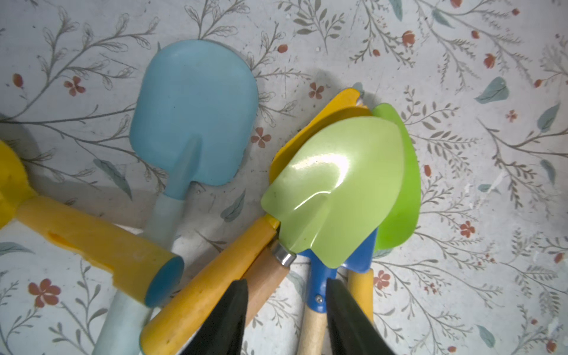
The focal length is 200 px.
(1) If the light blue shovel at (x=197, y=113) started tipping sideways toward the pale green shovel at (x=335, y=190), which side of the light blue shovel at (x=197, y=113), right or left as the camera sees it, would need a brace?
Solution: right
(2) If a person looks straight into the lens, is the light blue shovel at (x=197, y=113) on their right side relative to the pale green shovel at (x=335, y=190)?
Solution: yes
